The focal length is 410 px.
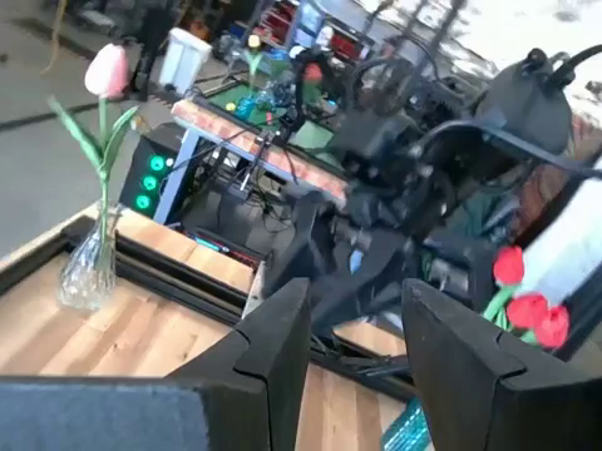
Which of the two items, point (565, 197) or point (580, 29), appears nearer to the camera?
point (565, 197)

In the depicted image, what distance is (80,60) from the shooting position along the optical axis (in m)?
4.17

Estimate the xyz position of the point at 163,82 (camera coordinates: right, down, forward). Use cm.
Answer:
(-152.8, -160.4, 462.8)

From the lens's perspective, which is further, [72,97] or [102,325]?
[72,97]

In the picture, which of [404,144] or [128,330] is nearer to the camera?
[404,144]

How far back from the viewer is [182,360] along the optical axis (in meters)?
0.55

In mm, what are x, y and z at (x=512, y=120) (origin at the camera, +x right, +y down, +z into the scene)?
(133, -66, 247)

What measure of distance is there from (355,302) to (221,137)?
1479 mm

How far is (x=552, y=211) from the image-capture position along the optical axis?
2.99 meters

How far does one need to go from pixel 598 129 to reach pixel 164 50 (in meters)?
4.28

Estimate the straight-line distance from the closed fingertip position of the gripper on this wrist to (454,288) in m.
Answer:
0.16

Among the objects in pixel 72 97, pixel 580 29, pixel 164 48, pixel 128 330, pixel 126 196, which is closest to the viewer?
pixel 128 330

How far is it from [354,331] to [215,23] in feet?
17.07

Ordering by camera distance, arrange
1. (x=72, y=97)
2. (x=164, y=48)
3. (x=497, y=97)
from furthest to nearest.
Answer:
(x=164, y=48) > (x=72, y=97) > (x=497, y=97)

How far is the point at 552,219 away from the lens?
2875 mm

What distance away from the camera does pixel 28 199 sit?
2068 mm

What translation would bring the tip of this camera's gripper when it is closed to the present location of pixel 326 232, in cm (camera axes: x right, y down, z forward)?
(0.3, -1.5, 19.8)

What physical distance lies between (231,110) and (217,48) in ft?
12.20

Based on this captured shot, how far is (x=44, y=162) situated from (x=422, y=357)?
2.79 metres

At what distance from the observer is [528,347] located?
67mm

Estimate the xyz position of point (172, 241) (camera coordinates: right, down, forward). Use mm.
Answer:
(-234, 29, 757)

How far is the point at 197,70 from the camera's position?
4.62m

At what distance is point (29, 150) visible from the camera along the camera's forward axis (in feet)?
8.01

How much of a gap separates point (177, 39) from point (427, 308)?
16.442 feet

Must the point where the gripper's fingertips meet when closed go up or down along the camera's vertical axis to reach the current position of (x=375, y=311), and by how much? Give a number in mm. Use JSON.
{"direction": "down", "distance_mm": 35}

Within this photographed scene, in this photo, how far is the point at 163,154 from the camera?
82.41 inches

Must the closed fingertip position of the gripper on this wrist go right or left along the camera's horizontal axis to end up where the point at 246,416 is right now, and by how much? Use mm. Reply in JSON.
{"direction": "left", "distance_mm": 22}
